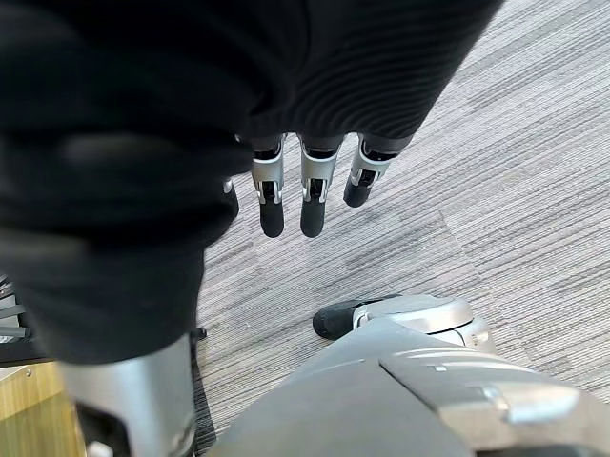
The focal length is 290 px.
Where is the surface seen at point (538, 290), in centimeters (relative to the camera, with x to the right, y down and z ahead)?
(38.1, 8.0, 45.0)

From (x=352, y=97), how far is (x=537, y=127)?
1.978ft

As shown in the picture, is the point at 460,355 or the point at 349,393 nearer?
the point at 349,393

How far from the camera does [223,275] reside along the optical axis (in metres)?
0.66

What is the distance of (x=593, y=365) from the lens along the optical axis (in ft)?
1.34

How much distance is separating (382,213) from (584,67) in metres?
0.42

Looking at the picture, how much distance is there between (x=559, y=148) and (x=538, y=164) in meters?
0.04

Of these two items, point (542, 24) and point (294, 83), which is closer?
point (294, 83)

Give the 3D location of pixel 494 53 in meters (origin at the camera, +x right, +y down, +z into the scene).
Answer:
(0.374, -0.354, 0.538)

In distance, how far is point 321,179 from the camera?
14.8 centimetres

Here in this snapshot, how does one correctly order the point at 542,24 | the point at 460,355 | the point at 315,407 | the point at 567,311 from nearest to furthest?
the point at 315,407, the point at 460,355, the point at 567,311, the point at 542,24

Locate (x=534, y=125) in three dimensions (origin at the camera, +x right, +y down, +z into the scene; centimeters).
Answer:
(41.1, -20.0, 49.3)

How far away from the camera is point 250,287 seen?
0.63m

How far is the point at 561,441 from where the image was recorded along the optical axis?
7.3cm

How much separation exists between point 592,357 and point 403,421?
0.54 m

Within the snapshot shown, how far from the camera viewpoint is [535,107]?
497mm

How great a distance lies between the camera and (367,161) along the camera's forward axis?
0.14 meters

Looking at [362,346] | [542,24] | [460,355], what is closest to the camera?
[460,355]

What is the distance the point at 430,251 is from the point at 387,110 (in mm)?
491

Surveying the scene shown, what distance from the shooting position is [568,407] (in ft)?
0.27

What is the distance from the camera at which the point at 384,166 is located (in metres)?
0.14

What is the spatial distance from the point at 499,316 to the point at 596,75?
44.4 cm

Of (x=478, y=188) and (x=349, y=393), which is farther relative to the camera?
(x=478, y=188)
